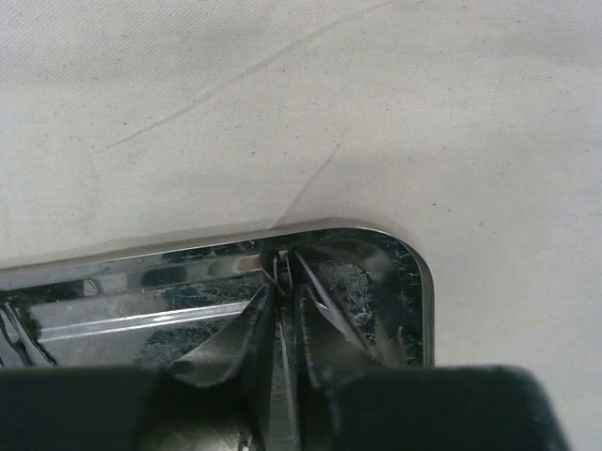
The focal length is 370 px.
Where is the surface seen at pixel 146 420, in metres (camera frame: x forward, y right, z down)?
(0.030, -0.013, 0.016)

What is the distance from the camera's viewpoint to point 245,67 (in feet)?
0.37

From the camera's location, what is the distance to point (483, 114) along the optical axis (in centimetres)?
12.0

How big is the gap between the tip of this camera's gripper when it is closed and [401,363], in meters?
0.06

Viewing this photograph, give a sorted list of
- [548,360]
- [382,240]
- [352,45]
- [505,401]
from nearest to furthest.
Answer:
[505,401], [352,45], [382,240], [548,360]

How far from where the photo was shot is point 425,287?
0.14 m

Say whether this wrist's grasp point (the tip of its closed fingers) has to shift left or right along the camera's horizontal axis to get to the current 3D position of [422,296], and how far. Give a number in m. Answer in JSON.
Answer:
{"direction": "right", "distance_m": 0.054}

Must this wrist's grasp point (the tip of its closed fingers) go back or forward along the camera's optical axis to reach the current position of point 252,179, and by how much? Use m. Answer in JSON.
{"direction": "back", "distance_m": 0.020}

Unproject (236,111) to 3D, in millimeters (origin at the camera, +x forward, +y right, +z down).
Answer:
(118, -23, -38)

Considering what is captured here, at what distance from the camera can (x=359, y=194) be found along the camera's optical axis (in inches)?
5.20

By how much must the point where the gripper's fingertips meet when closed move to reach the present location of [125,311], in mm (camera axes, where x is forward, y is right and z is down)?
(5, -68, 10)

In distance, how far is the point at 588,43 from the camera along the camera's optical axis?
4.37 inches

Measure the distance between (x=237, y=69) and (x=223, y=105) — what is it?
12 mm

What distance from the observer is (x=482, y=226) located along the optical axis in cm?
13.9

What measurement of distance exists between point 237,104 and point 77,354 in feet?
0.44

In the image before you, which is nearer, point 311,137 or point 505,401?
point 505,401

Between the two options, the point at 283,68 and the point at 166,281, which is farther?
the point at 166,281

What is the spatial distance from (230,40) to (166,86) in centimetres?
2.5

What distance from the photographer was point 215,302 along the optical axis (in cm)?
15.1

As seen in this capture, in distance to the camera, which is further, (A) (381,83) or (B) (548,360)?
(B) (548,360)

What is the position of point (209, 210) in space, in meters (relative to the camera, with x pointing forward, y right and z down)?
(0.134, -0.036, -0.006)

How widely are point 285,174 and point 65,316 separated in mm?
113

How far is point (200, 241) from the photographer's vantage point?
13.9 centimetres

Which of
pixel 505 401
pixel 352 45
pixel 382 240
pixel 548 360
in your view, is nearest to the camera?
pixel 505 401

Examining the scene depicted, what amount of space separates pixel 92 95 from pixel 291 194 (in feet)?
0.23

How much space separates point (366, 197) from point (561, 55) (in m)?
0.07

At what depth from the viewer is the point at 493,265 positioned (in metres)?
0.15
